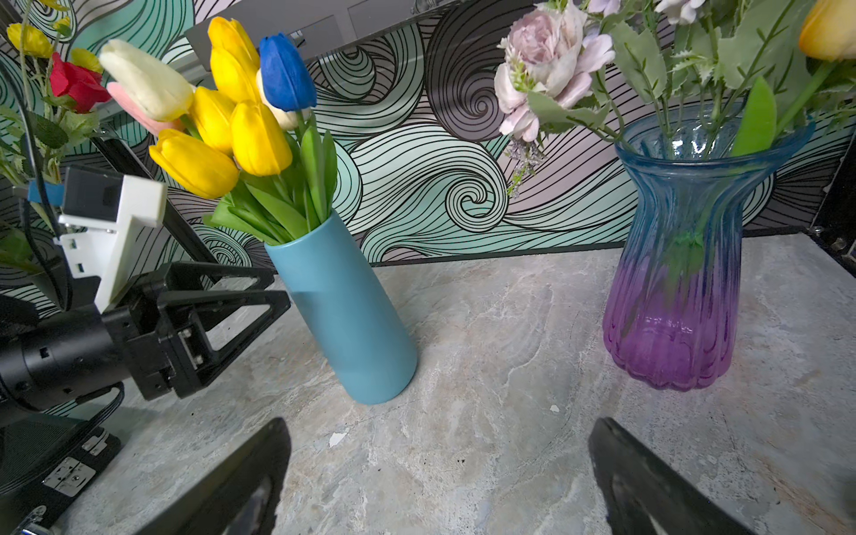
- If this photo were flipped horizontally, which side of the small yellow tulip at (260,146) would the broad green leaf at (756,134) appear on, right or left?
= left
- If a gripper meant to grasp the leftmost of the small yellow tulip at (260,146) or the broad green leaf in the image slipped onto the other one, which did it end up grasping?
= the broad green leaf
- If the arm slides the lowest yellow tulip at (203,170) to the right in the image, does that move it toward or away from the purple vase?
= toward
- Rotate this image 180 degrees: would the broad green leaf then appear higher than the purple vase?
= no
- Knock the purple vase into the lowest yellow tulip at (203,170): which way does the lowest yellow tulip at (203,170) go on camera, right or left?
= left
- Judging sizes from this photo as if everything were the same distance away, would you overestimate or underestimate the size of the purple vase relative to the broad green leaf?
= underestimate
